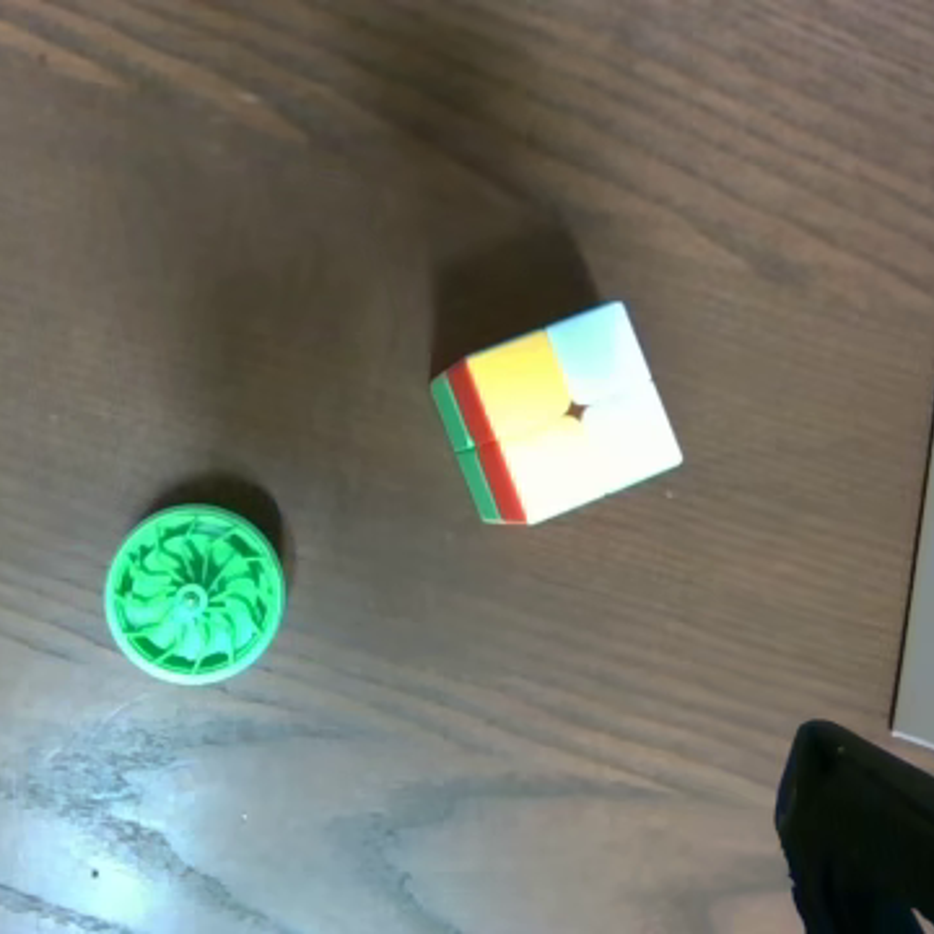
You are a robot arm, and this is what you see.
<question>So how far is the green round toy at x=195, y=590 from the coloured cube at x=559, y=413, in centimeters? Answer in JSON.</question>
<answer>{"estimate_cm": 11.3}</answer>
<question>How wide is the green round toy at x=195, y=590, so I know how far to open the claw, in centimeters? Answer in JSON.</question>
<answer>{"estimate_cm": 5.2}</answer>
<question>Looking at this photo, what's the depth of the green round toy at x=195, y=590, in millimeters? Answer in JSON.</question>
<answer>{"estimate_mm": 240}</answer>
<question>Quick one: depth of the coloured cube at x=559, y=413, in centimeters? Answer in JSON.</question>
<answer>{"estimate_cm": 23.1}</answer>
